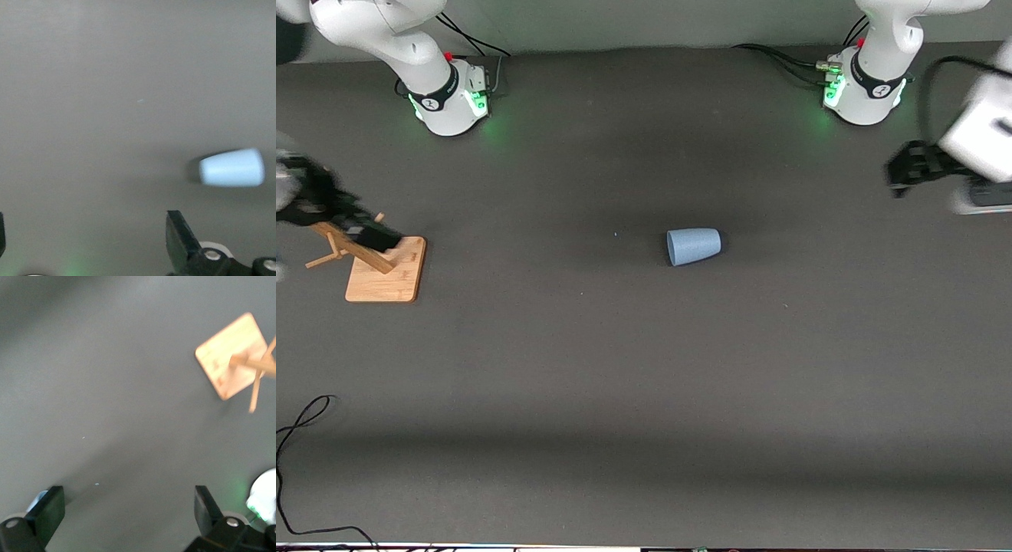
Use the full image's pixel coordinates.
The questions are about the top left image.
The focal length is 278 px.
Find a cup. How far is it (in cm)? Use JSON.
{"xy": [232, 168], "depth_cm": 56.2}
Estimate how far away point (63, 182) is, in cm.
65.3
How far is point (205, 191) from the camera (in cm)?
64.2
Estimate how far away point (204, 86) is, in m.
0.593
